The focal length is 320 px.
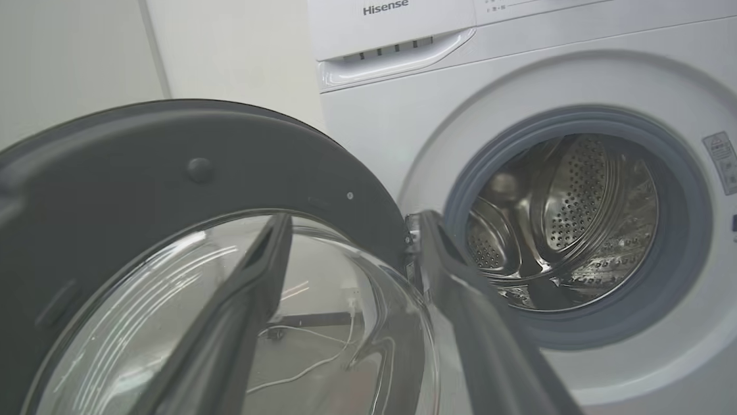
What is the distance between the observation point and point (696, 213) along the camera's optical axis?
0.396m

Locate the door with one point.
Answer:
[148,162]

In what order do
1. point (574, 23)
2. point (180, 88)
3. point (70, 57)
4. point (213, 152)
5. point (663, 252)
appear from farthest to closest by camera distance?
1. point (180, 88)
2. point (70, 57)
3. point (663, 252)
4. point (574, 23)
5. point (213, 152)

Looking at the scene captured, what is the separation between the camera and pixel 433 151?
435 mm

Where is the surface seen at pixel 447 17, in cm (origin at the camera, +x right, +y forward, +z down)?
(9.5, 38.2, -23.1)

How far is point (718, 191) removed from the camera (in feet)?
1.262

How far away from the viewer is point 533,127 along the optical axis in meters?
0.402

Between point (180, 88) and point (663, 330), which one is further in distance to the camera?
point (180, 88)

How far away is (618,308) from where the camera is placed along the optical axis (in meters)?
0.460

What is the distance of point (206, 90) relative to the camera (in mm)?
1061

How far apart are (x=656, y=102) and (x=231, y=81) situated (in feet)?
3.550

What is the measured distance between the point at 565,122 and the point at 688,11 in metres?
0.170

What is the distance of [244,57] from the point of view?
3.322ft

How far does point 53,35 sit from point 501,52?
88.8 centimetres

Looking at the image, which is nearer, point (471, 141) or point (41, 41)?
point (471, 141)

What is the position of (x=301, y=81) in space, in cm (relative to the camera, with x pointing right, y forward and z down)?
(-21.1, 99.6, -39.4)

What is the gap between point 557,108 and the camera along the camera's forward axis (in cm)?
39.1

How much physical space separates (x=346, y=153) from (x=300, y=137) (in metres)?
0.056
